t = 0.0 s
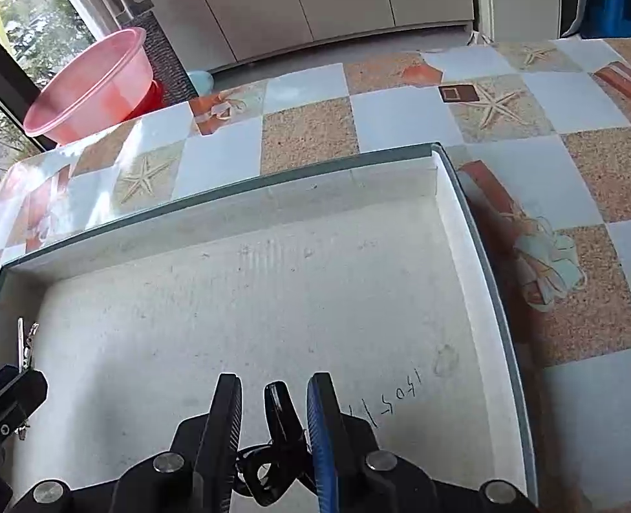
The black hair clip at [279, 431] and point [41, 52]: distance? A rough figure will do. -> Approximately 137 centimetres.
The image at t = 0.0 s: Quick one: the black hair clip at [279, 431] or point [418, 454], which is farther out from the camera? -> Point [418, 454].
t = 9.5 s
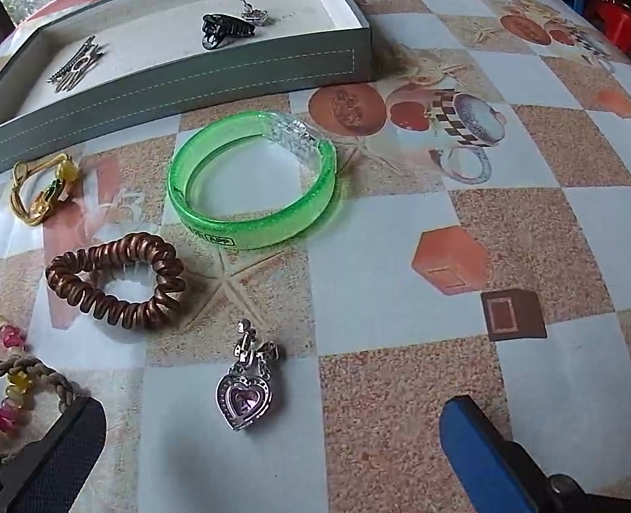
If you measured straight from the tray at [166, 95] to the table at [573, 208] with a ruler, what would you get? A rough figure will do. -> Approximately 22 centimetres.
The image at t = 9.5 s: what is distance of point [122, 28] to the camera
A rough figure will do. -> Approximately 31 centimetres.
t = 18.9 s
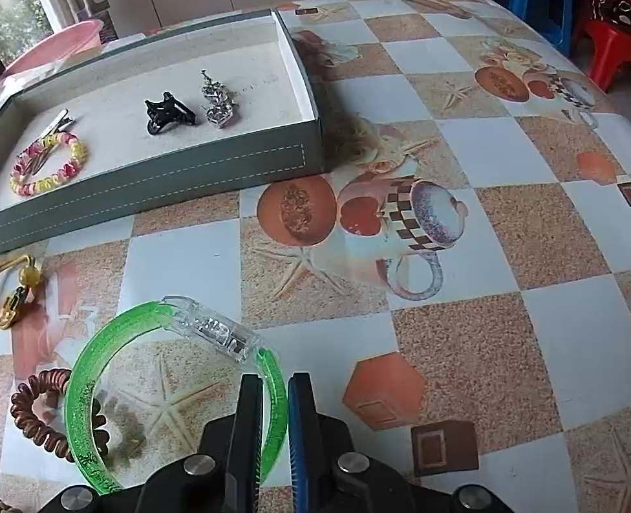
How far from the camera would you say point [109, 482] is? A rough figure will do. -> Approximately 10 centimetres.
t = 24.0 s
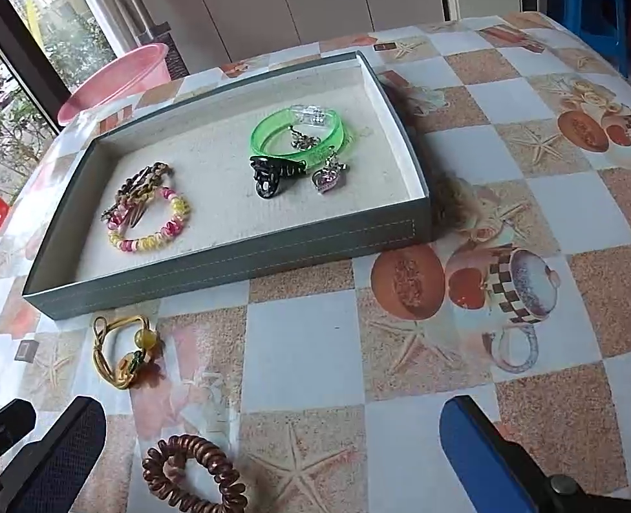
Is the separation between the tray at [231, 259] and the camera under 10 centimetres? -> No.
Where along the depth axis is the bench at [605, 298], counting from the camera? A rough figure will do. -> Approximately 18 centimetres.
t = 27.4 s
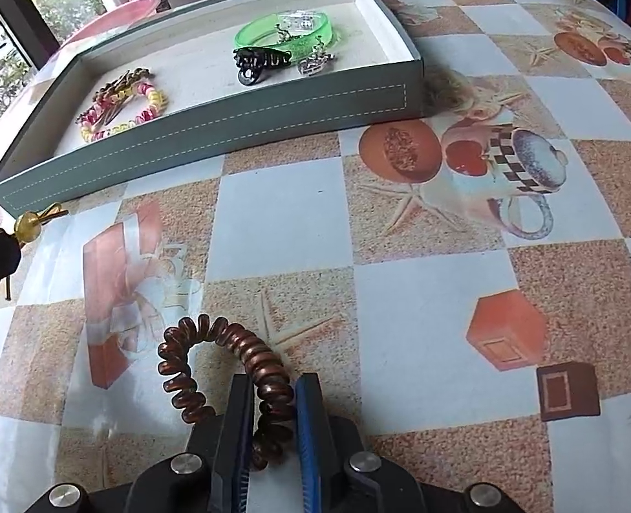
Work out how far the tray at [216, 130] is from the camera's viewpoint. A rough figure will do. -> Approximately 20 centimetres.
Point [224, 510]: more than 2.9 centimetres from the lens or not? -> Yes.
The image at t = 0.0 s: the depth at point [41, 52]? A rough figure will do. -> Approximately 92 centimetres.
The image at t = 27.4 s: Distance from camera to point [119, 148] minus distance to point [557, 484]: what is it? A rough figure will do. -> Approximately 10 centimetres.
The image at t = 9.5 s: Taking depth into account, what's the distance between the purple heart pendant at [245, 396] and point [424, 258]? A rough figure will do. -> Approximately 8 centimetres.
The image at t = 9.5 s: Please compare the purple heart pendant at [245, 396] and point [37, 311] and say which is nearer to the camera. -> The purple heart pendant at [245, 396].
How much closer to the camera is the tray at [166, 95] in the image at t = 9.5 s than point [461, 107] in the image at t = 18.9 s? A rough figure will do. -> 5 centimetres.
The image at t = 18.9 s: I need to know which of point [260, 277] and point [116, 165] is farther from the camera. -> Point [116, 165].
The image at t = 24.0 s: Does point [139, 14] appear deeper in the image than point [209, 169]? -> Yes.
